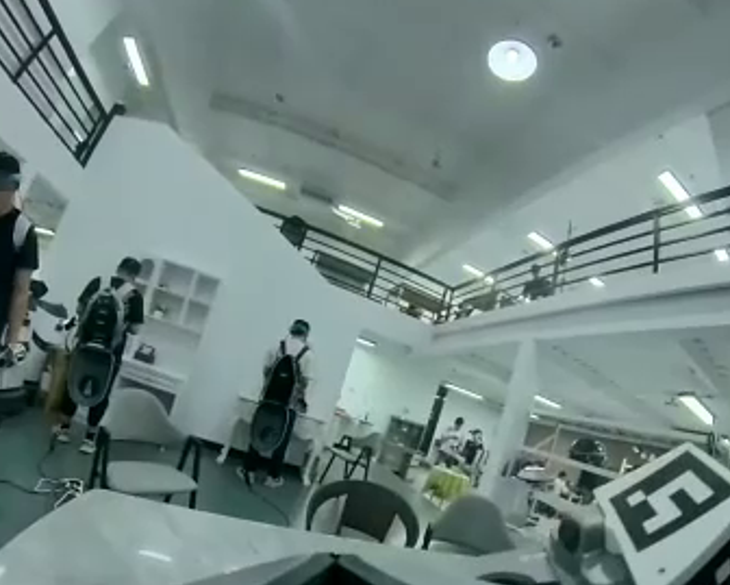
Operator: How far away from the viewer does the surface at 240,109 sit? Round it. Reply in plain English.
Robot: It's about 6.1 metres away.
Operator: The surface at 131,144 and the surface at 320,257: distance? Round it. Reply in plain English.
Robot: Somewhere around 3.3 metres.
Operator: Give the depth of the surface at 131,144 relative to the camera. Round it. Reply in plain English.
Robot: I'd estimate 3.5 metres.
